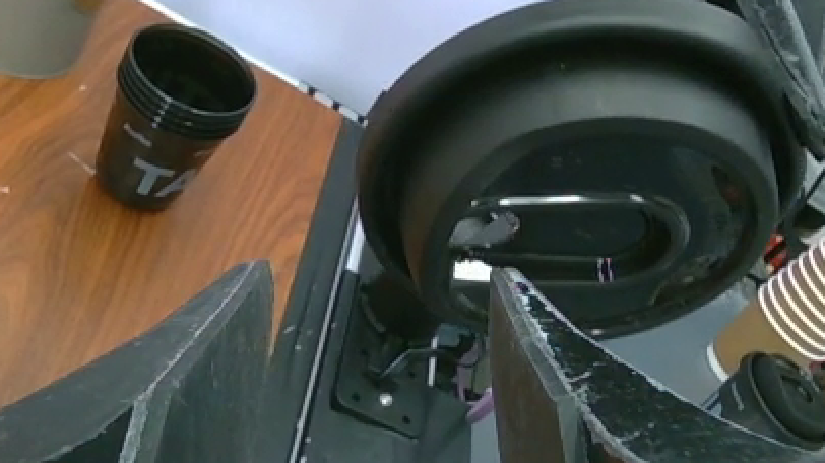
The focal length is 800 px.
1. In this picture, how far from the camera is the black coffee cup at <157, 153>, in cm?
52.0
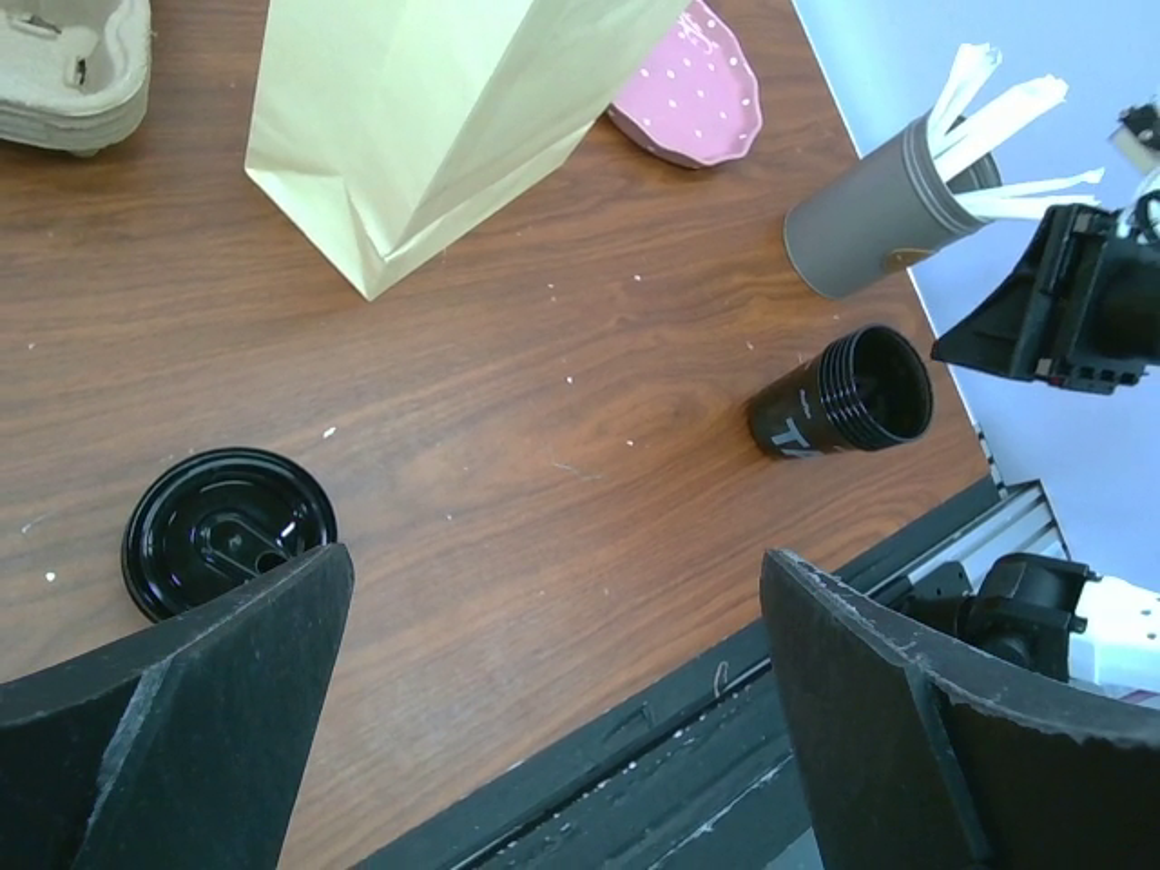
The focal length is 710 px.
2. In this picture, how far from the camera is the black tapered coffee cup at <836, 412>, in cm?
51.0
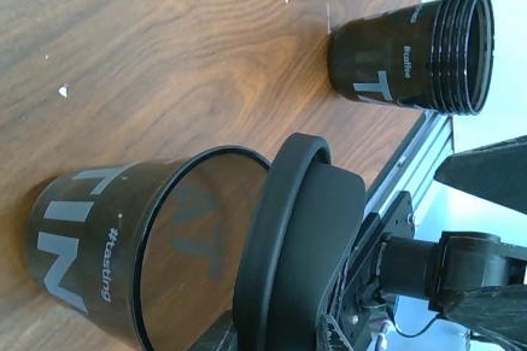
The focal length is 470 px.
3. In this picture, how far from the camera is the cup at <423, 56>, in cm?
33.4
